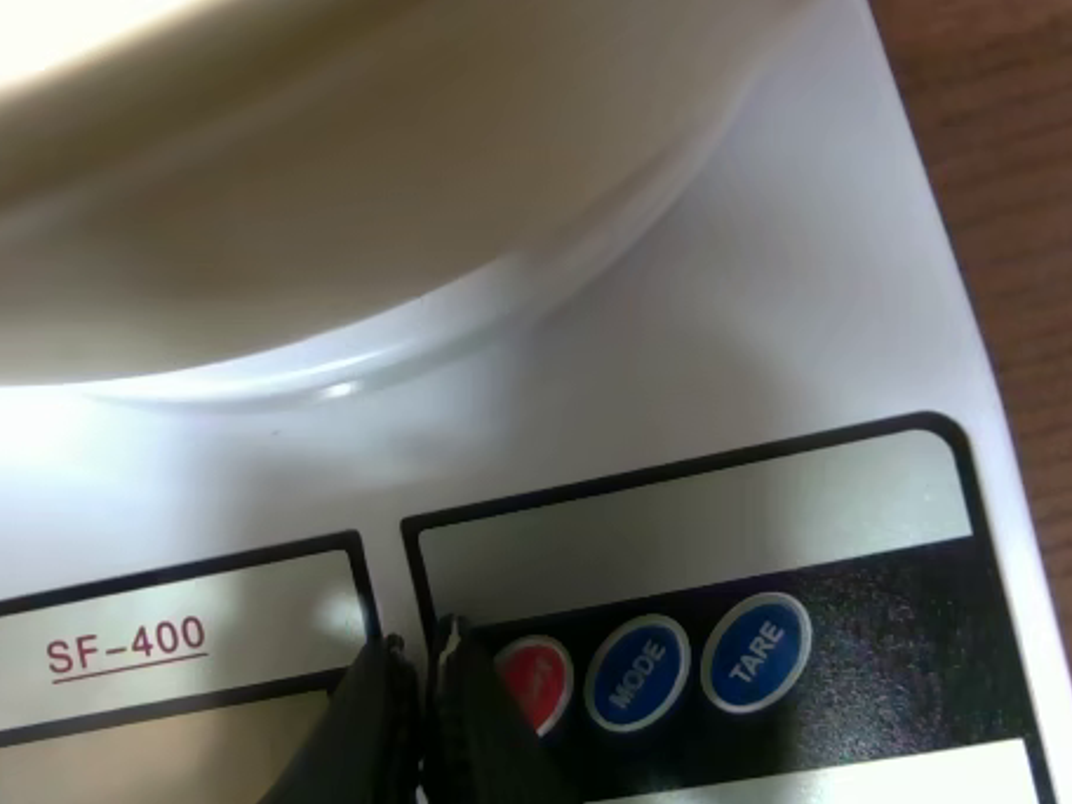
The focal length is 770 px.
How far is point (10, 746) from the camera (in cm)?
10.1
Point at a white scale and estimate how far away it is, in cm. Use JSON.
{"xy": [753, 384], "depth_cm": 9.2}
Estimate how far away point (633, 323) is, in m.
0.095
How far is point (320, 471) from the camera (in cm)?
9.8
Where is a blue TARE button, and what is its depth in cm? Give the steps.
Position in the image: (758, 650)
Edge pixels: (728, 711), (785, 595)
Apparent span = √((785 − 728)² + (711 − 595)²) = 129 px
Real span ≈ 1.5 cm
Distance from the camera = focal length × real span ÷ apparent span = 770 × 1.5 ÷ 129 = 9.0 cm
